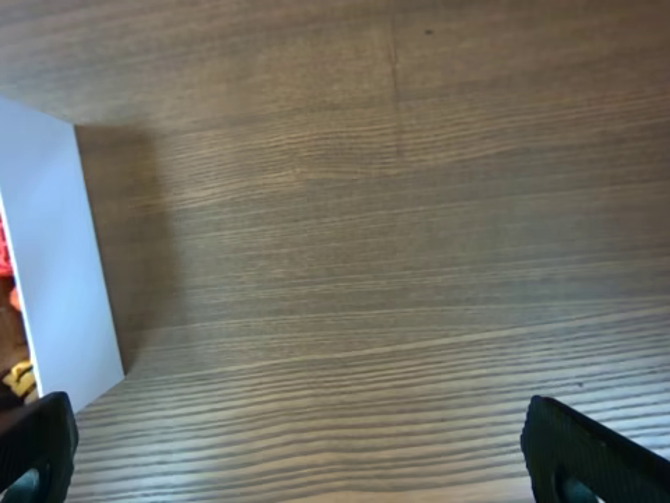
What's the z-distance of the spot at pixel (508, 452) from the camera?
I'd say 32.4 cm.
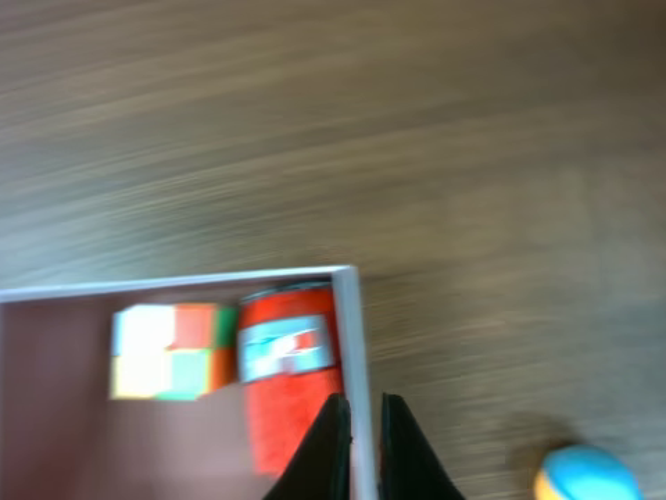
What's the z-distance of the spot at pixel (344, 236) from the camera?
I'd say 31.0 cm.
